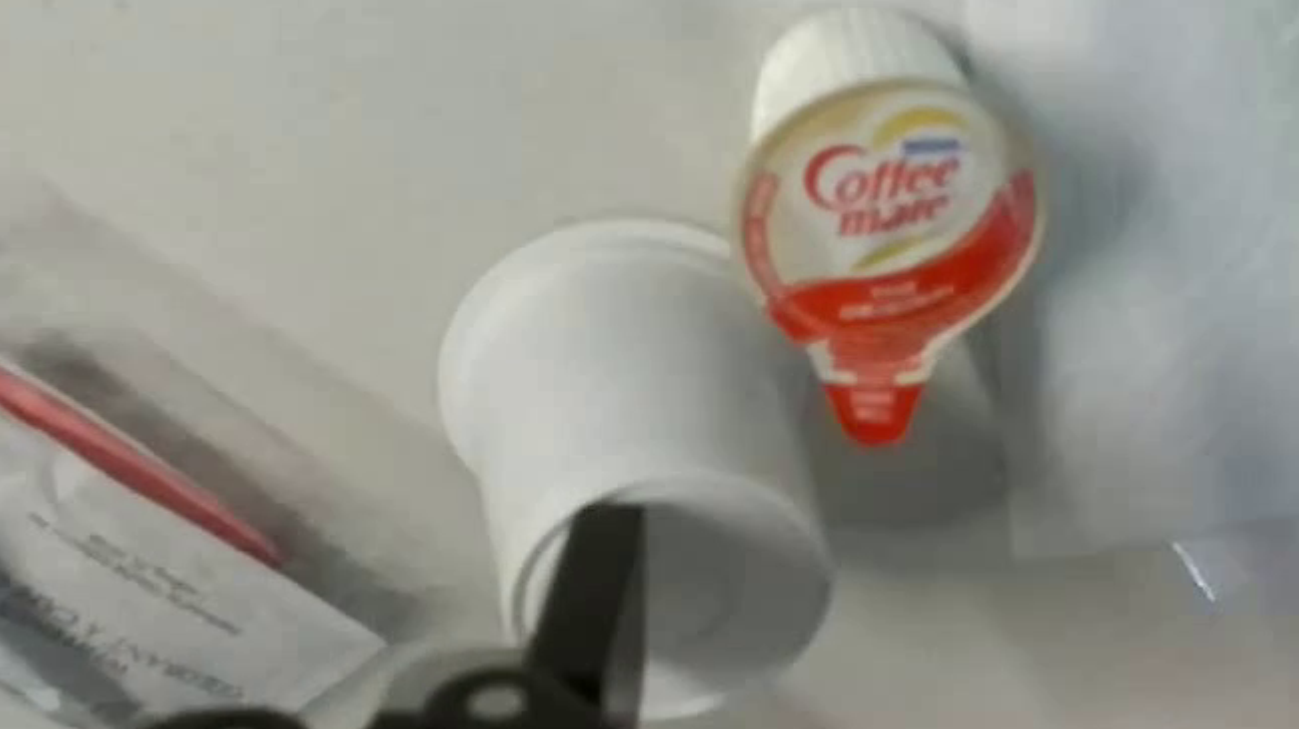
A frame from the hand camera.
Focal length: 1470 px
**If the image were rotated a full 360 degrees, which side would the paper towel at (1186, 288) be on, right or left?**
right

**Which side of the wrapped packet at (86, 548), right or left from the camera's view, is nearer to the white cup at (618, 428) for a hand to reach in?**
right

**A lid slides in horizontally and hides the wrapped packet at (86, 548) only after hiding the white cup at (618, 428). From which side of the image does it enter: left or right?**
right

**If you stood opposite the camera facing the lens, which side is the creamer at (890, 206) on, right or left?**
left

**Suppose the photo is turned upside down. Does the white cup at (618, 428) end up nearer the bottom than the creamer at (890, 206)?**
no

